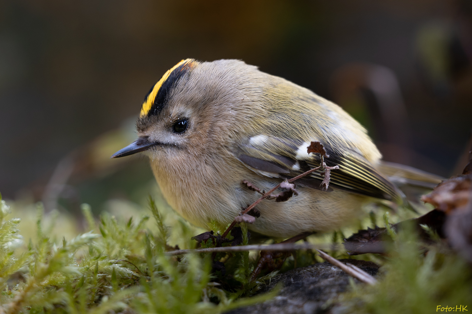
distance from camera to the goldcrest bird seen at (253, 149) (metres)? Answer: 0.109 m
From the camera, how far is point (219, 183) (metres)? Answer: 0.108 m
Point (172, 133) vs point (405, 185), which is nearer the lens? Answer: point (172, 133)
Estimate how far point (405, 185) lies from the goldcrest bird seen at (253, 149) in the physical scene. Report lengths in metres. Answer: 0.072 m
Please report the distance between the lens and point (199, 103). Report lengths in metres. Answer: 0.123 m
